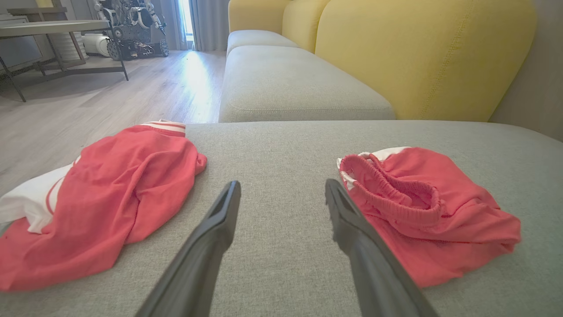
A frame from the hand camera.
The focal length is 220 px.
Roughly how far is point (x=223, y=69) from point (x=417, y=252) in the actual scene? Use a full sentence.
=> Point (x=223, y=69) and point (x=417, y=252) sit about 2554 millimetres from each other.
How much farther away does point (x=223, y=69) sit than point (x=83, y=128)? Use a full sentence.
=> From the viewpoint, point (x=223, y=69) is farther than point (x=83, y=128) by approximately 1203 millimetres.
Between point (x=405, y=53) and point (x=163, y=48), what's the distance? Use a full sentence.
=> As the crow flies, point (x=405, y=53) to point (x=163, y=48) is 3056 millimetres.
Estimate depth: point (x=417, y=252). Use a full sentence.
=> From where the picture was taken, point (x=417, y=252) is about 192 millimetres away.
What's the depth of point (x=163, y=48) in this frame? Use a full sentence.
=> Point (x=163, y=48) is at a depth of 2727 millimetres.
what's the real distance point (x=267, y=245) to point (x=52, y=115)
Use a full sentence.
=> As the crow flies, point (x=267, y=245) to point (x=52, y=115) is 1765 millimetres.
farther from camera: point (x=52, y=115) or point (x=405, y=53)? Use a full sentence.
=> Depth comparison of point (x=52, y=115) and point (x=405, y=53): the farther is point (x=52, y=115).
